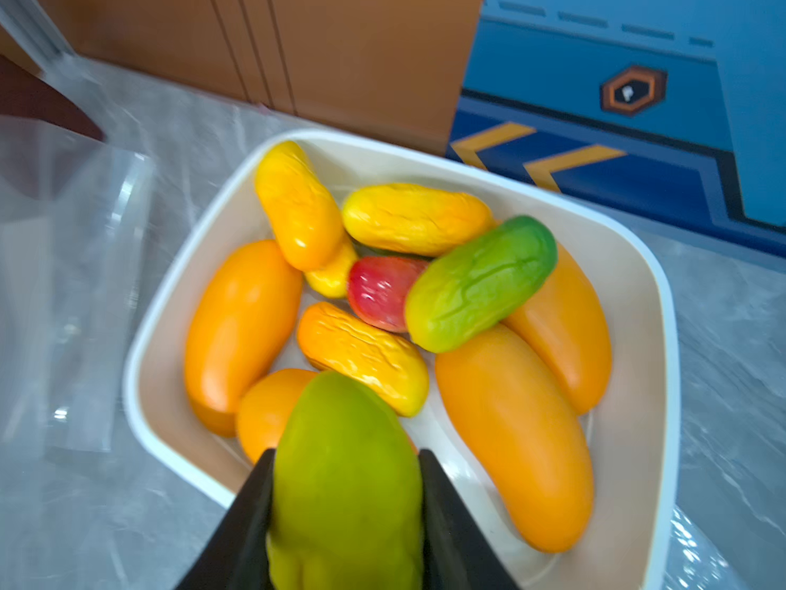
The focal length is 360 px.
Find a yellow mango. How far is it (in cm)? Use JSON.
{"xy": [404, 218], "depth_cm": 27.2}
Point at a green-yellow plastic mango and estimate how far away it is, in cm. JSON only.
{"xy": [478, 282], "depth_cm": 23.8}
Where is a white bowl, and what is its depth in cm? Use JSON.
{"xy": [633, 427], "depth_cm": 25.0}
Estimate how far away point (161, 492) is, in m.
0.295
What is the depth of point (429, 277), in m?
0.248
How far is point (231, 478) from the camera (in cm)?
24.0
